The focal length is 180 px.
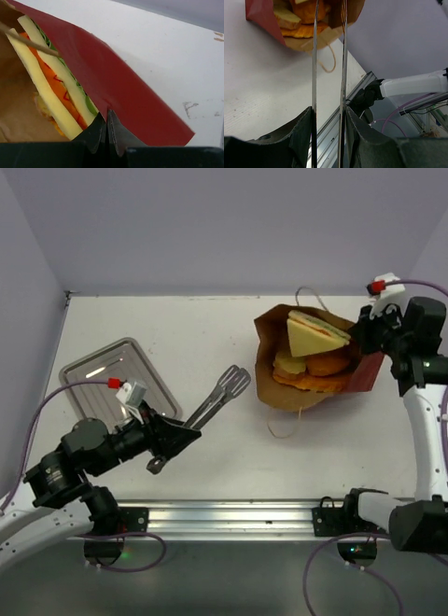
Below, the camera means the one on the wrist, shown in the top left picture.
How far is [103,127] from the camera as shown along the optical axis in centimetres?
10.1

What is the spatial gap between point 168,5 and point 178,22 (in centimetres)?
6.2

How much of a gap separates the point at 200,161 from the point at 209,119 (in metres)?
0.479

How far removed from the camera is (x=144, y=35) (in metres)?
0.517

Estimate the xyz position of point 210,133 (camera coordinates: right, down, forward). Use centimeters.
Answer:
(24.3, 12.1, 43.6)

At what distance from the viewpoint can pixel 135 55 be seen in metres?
0.495

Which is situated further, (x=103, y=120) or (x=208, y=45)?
(x=208, y=45)

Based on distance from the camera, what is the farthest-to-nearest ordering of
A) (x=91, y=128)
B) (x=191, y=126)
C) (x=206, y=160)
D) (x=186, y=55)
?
1. (x=186, y=55)
2. (x=191, y=126)
3. (x=91, y=128)
4. (x=206, y=160)

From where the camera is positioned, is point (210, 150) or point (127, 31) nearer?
point (210, 150)

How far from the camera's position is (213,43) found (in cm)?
51.6

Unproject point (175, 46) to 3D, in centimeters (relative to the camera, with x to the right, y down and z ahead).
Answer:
(18.0, -10.9, 50.8)

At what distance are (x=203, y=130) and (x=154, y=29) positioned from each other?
12.08 inches

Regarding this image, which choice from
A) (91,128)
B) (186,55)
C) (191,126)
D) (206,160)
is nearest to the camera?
(206,160)

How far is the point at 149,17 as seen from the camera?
53.8 cm

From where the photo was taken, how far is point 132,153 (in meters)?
0.034

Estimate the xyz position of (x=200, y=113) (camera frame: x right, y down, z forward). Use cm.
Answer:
(22.4, 7.4, 45.1)

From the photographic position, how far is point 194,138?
1.411 ft

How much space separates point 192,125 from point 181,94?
0.080 m

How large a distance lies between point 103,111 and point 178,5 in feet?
1.679

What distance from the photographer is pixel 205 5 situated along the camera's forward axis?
493mm

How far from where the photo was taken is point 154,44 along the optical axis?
20.00 inches

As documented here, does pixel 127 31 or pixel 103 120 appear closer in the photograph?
pixel 103 120

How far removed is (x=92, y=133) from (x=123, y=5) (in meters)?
0.533
